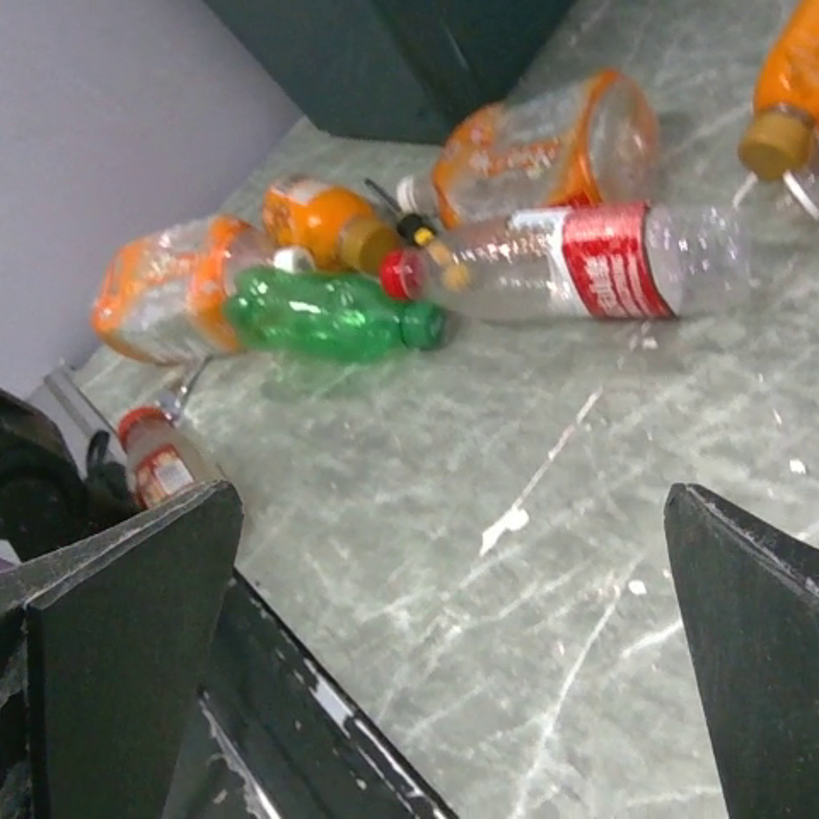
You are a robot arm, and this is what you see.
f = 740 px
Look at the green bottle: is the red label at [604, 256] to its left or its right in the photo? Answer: Right
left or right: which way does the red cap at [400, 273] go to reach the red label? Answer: Right
